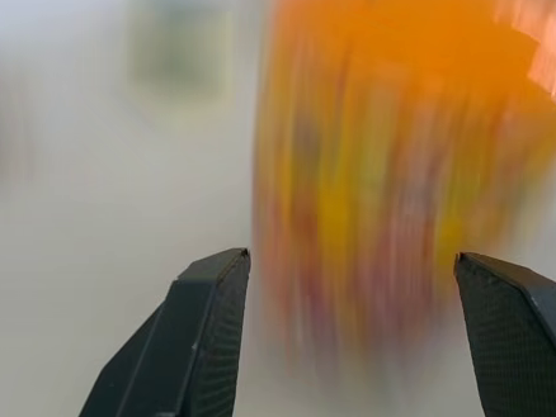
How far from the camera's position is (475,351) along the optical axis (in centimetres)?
9.2

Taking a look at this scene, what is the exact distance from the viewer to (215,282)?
76 millimetres

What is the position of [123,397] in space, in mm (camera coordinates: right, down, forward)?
(-19, 23, 62)

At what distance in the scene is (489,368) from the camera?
8.2 cm

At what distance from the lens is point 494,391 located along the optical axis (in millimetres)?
78

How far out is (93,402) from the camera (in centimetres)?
6.2

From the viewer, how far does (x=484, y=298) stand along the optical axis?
0.284 feet

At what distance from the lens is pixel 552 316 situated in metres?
0.066

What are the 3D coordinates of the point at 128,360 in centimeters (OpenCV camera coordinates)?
(-2.0, 2.0, 6.6)

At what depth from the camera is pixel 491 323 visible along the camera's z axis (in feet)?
0.267

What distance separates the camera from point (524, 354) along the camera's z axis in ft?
0.224

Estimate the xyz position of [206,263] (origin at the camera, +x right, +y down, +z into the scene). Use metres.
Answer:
(-0.012, 0.009, 0.087)
